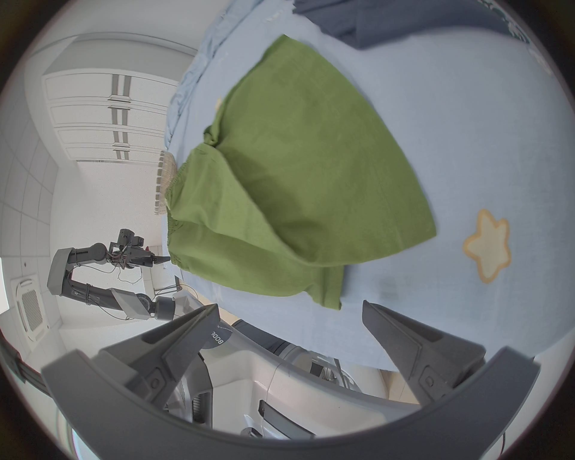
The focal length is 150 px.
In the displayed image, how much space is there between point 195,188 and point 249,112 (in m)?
0.14

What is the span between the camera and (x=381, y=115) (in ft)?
0.27

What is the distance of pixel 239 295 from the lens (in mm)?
209

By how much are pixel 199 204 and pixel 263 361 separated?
0.797 feet

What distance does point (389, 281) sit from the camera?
86 mm

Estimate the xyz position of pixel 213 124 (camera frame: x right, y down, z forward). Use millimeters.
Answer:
(-114, -166, 201)

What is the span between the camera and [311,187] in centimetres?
11.8

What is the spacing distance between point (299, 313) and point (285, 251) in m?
0.07

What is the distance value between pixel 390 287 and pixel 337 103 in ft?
0.47

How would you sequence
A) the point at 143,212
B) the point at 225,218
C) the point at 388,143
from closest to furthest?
the point at 388,143 → the point at 225,218 → the point at 143,212

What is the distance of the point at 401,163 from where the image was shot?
78 millimetres

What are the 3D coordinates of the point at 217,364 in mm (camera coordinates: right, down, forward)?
(-102, 197, 173)

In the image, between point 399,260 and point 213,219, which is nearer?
point 399,260

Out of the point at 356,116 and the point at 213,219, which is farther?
the point at 213,219

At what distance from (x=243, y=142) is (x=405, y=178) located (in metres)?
0.18

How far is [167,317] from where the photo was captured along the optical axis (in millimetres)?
389

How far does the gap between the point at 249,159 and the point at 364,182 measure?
126 mm

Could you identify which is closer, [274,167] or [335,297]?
[335,297]

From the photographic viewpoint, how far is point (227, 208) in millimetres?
162

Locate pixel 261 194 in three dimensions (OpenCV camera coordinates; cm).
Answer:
(-2.5, -3.5, 15.0)

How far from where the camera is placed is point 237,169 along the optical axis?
0.17 meters

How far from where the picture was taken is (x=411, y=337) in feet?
0.15

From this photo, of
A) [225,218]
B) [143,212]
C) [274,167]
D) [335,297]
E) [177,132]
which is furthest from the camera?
[143,212]
